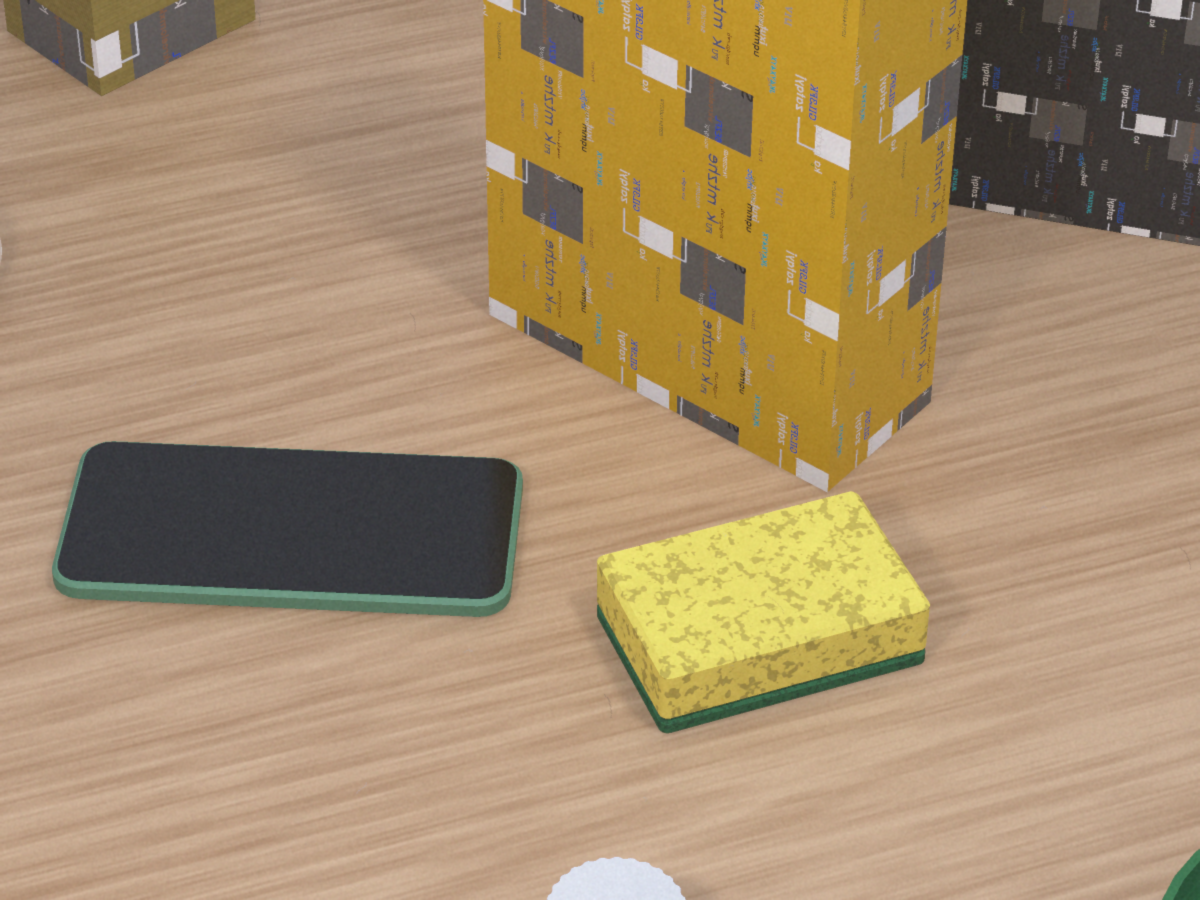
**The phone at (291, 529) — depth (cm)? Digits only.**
119.9

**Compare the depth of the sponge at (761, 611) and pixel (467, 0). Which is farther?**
pixel (467, 0)

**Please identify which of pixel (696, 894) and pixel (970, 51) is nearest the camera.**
pixel (696, 894)

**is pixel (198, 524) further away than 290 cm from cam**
Nope.

